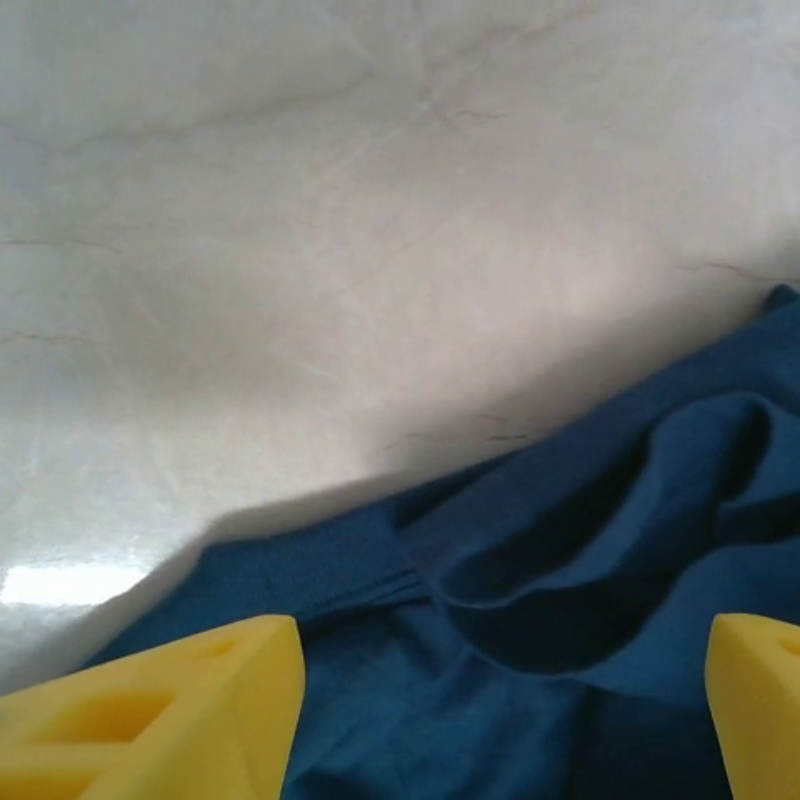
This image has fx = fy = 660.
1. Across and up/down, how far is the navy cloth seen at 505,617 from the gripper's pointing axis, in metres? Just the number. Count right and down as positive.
0.001, 0.033
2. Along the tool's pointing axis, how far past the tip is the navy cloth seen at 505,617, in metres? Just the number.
0.040
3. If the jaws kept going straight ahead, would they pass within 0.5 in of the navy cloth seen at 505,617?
no
